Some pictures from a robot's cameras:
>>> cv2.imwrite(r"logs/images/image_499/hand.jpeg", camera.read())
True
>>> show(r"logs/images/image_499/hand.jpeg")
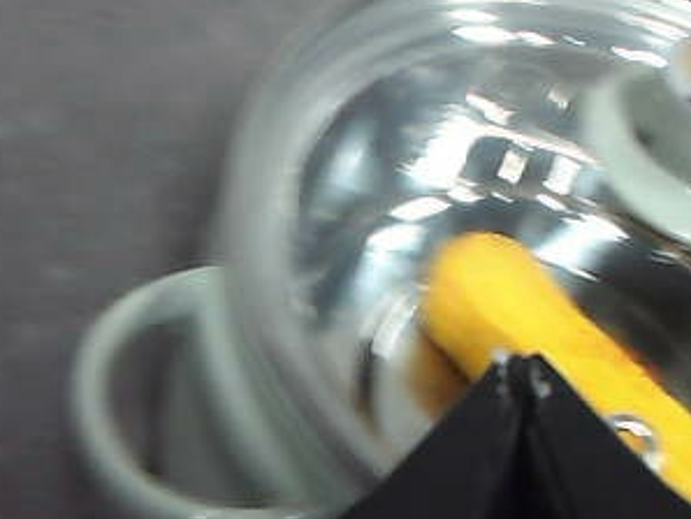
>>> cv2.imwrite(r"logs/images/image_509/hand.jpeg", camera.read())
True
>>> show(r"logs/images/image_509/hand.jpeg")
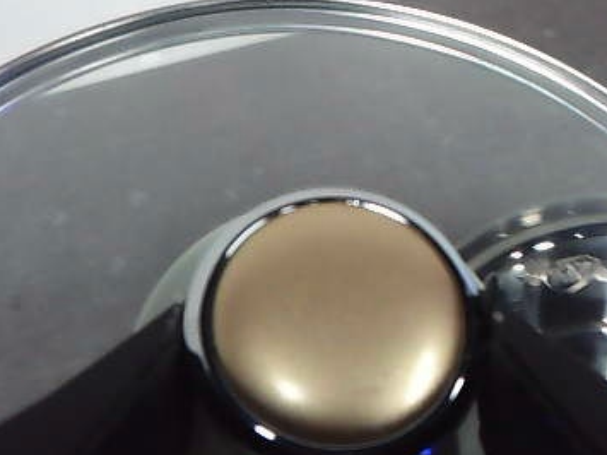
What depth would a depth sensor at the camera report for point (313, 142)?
668 millimetres
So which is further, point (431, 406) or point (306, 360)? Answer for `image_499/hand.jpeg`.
Point (431, 406)
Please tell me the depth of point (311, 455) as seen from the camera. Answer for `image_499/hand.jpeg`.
232 millimetres
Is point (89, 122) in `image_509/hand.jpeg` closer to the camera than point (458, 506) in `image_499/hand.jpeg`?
No
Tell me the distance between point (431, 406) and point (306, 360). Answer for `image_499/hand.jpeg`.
114 millimetres
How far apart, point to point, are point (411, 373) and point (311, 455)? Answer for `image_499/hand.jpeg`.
119 millimetres
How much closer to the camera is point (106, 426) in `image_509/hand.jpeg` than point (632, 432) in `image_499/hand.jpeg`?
217 millimetres
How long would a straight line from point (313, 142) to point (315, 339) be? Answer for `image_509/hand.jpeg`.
572 millimetres
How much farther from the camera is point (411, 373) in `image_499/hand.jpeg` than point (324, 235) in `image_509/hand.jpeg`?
239 millimetres
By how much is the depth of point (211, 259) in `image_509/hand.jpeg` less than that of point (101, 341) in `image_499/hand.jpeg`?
145 millimetres
